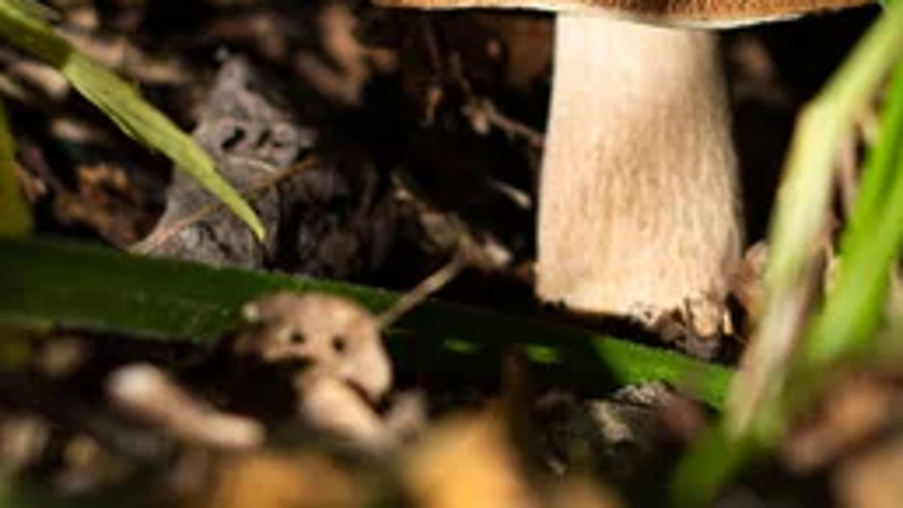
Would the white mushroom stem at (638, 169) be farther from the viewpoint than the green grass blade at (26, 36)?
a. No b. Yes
b
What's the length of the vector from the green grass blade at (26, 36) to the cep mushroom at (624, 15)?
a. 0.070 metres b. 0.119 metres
b
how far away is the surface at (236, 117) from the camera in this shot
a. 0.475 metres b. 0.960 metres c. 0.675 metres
a
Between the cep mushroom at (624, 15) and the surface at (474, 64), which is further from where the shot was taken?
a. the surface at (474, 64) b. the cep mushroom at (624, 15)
a
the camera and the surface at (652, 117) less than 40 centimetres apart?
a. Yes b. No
b
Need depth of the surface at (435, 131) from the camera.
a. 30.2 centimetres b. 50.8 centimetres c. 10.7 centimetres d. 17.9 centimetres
b
